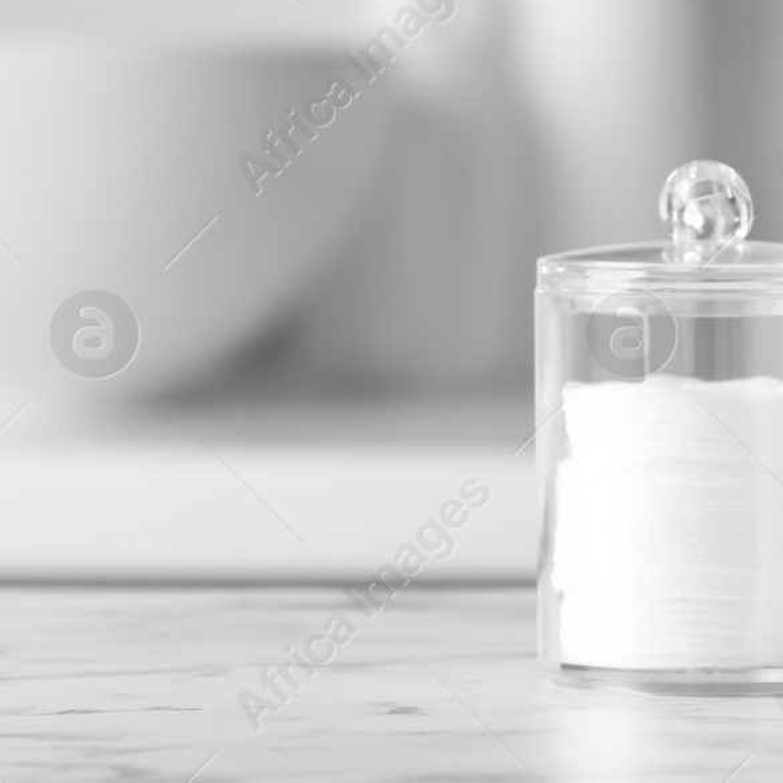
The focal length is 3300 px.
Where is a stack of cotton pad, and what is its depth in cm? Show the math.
Position in the image: (676, 524)
Opposite edges: (668, 668), (685, 378)
Size in pixels = √((685 - 668)² + (668 - 378)²) = 290 px
Physical size ≈ 6.1 cm
Distance = focal length × physical size / size in pixels = 3300 × 6.1 / 290 = 69.4 cm
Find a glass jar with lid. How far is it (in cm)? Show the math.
Position in the image: (670, 453)
Opposite edges: (665, 689), (678, 169)
Size in pixels = √((678 - 665)² + (689 - 169)²) = 520 px
Physical size ≈ 11.0 cm
Distance = focal length × physical size / size in pixels = 3300 × 11.0 / 520 = 69.8 cm
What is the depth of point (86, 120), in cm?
98.7
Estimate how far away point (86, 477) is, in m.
0.90
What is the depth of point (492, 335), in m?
1.17
